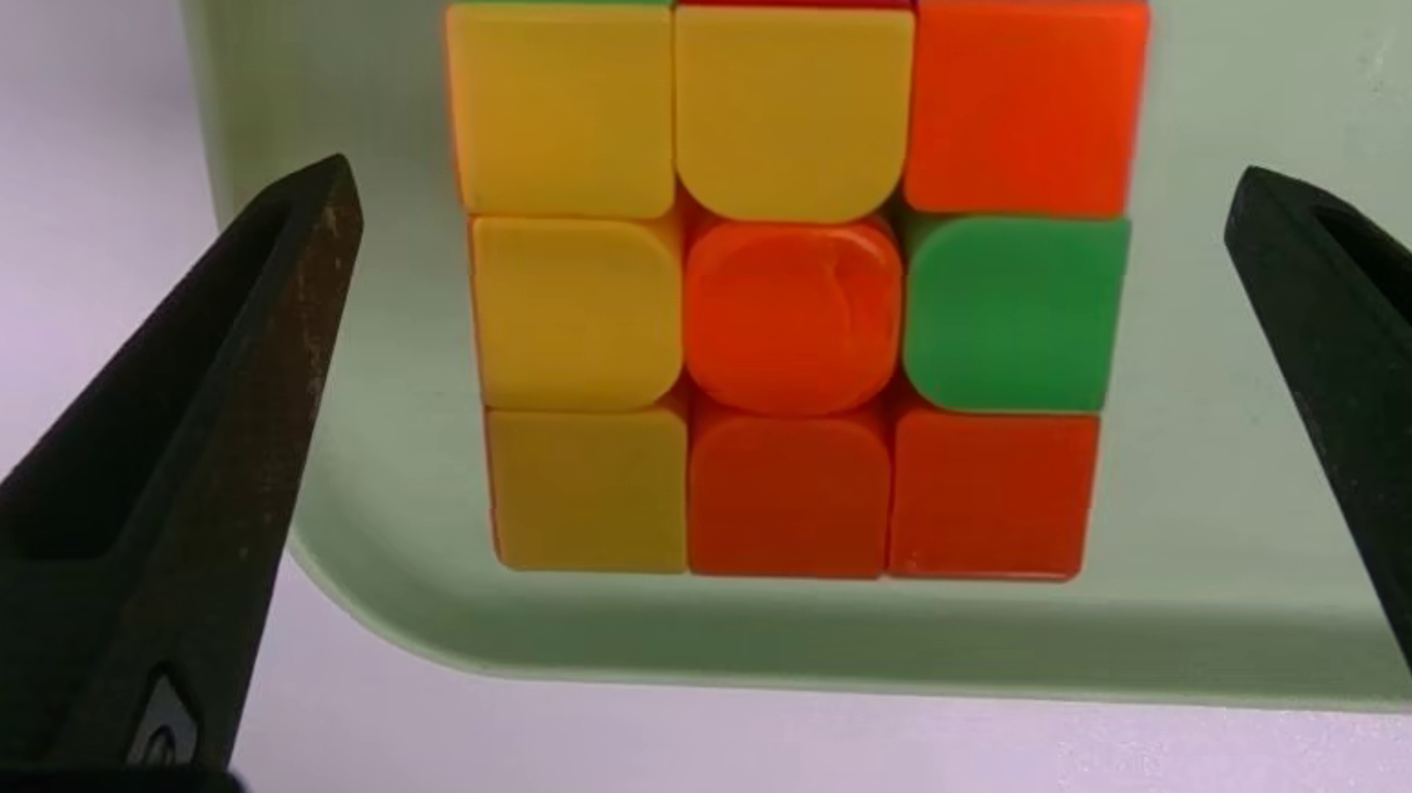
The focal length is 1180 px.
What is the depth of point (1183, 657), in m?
0.18
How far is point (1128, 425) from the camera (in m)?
0.17
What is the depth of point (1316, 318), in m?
0.11
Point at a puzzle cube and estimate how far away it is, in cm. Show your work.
Location: (790, 305)
Opposite edges: (685, 317), (900, 317)
Apparent size = 900 − 685 = 215 px
Real size ≈ 1.8 cm
Distance = focal length × real size ÷ apparent size = 1180 × 1.8 ÷ 215 = 9.9 cm
